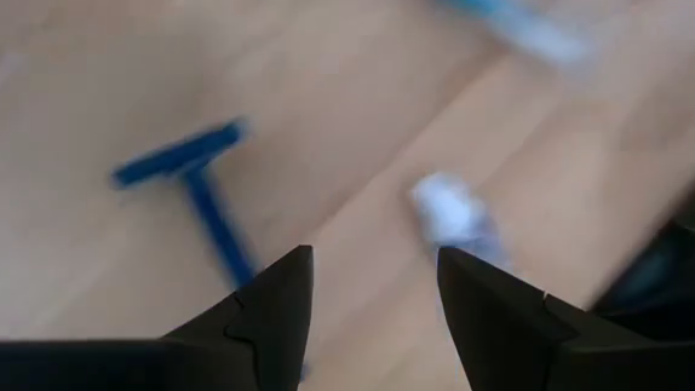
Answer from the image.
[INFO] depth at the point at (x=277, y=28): 13 cm
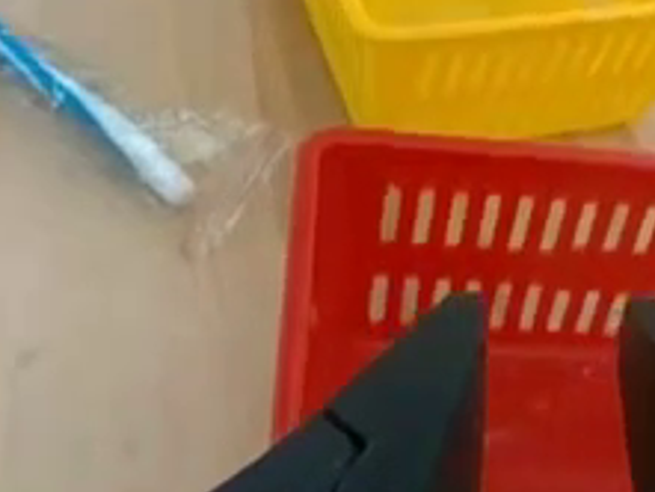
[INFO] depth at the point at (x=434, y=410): 8 cm
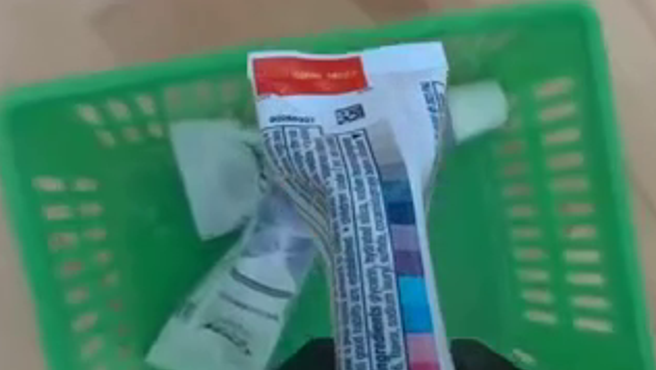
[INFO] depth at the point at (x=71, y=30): 21 cm
